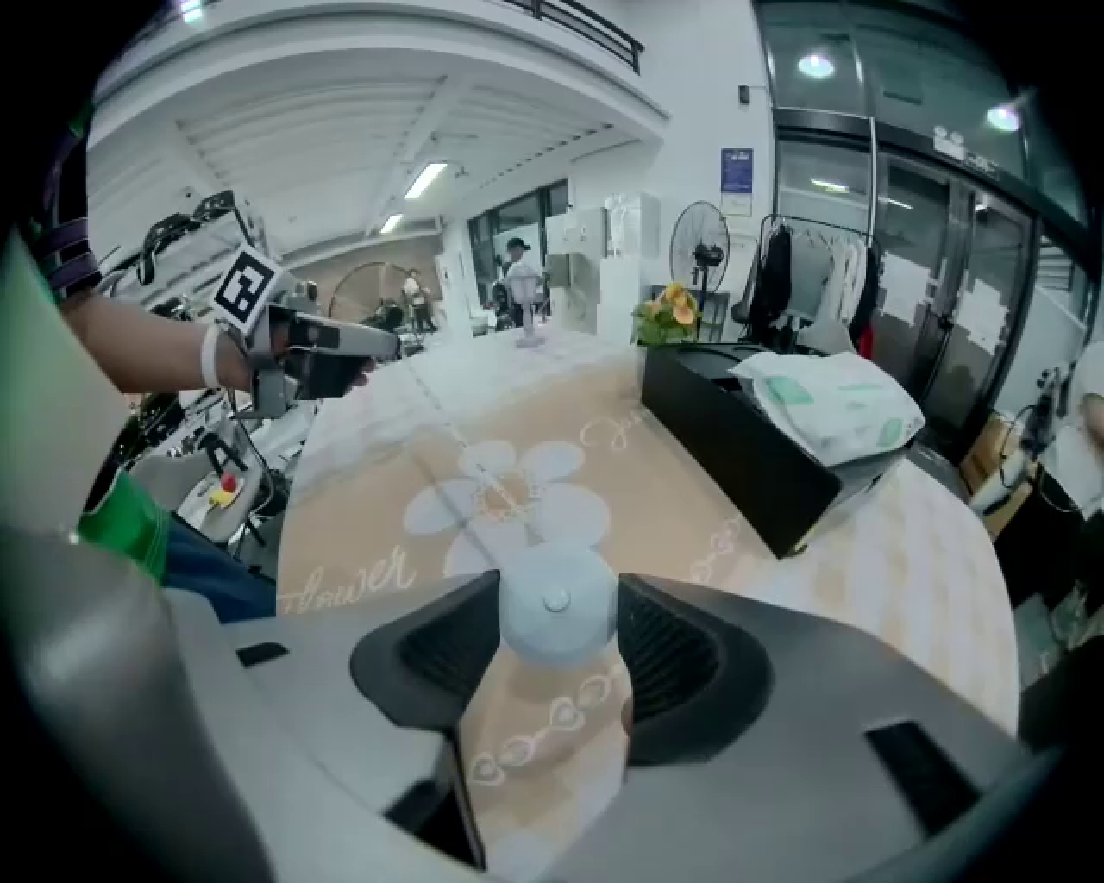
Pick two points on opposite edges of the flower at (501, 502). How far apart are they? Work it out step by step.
Actual span ≈ 15.9 cm
Endpoints: (404, 526), (575, 484)
Span in pixels = √((575 − 404)² + (526 − 484)²) = 176 px
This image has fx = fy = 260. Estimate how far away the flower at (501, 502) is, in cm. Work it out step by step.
Depth = focal length × actual span ÷ span in pixels = 260 × 15.9 ÷ 176 = 23.5 cm
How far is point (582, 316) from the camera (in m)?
3.09
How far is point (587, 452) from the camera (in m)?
0.27
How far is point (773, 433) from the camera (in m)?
0.15
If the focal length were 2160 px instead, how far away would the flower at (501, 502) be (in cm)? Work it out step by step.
Depth = focal length × actual span ÷ span in pixels = 2160 × 15.9 ÷ 176 = 195.1 cm
